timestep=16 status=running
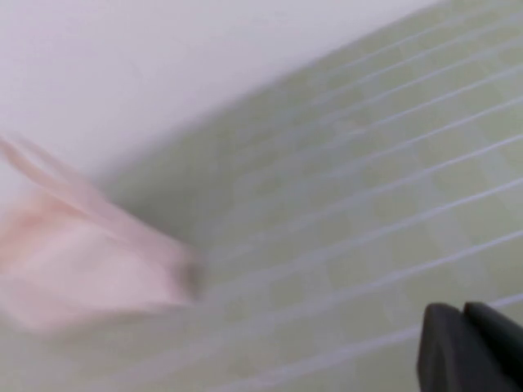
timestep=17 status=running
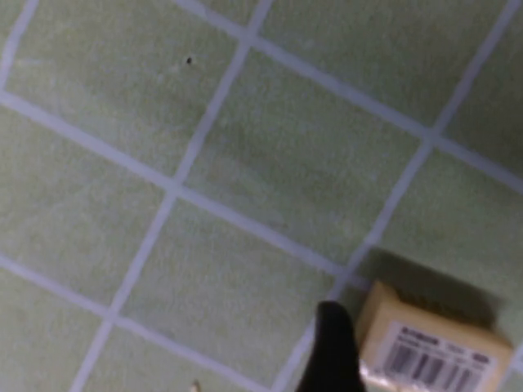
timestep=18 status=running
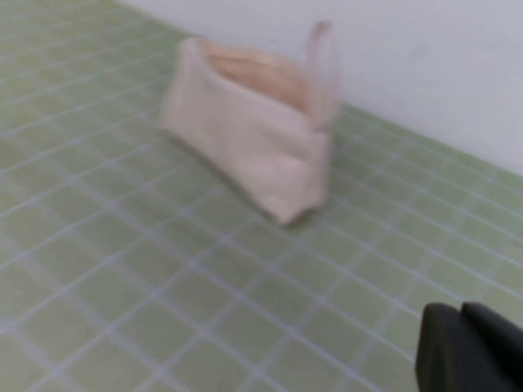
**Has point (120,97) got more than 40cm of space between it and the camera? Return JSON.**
{"answer": true}

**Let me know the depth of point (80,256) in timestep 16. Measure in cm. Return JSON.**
{"answer_cm": 38.3}

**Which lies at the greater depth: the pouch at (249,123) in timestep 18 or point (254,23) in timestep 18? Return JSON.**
{"answer": "point (254,23) in timestep 18"}

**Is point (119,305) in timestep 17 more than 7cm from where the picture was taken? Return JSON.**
{"answer": true}

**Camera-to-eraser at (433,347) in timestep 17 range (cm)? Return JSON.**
{"answer_cm": 13.6}

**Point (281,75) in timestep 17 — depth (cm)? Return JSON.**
{"answer_cm": 13.1}

